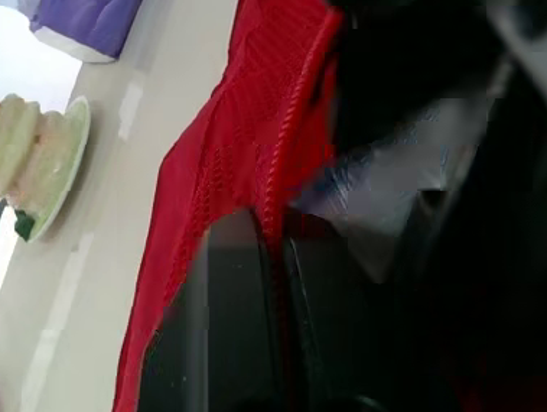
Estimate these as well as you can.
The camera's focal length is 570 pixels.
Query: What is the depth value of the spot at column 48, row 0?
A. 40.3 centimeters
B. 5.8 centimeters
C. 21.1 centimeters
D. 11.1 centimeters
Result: A. 40.3 centimeters
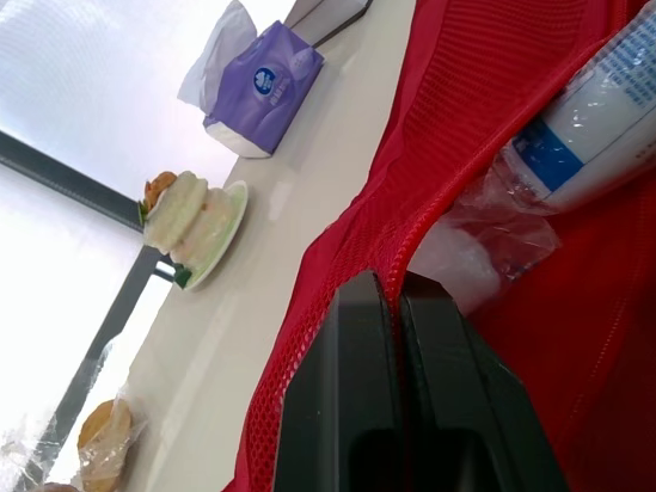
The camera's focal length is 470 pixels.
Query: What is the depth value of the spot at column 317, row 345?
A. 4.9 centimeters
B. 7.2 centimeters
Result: B. 7.2 centimeters
